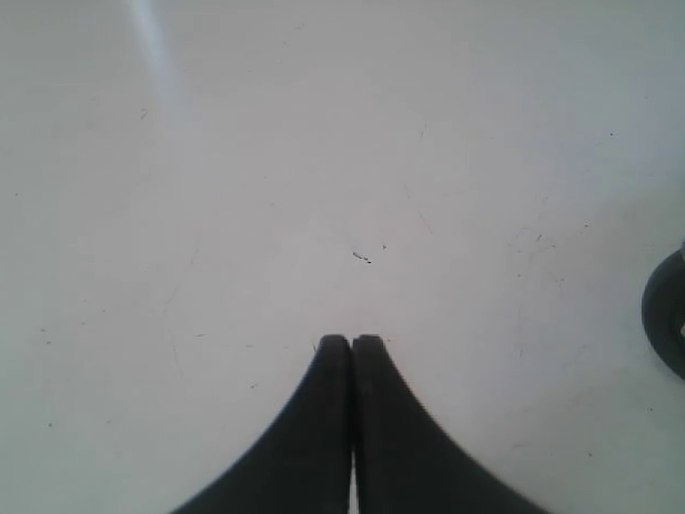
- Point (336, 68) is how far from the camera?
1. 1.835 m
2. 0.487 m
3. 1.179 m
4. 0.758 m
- 2
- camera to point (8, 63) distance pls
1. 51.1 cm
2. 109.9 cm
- 1
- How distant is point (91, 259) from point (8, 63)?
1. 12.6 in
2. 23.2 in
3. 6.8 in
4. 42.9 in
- 1
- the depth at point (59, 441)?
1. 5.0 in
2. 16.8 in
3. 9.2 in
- 3
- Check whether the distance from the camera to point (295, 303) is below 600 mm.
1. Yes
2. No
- 1
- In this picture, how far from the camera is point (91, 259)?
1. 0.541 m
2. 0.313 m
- 2
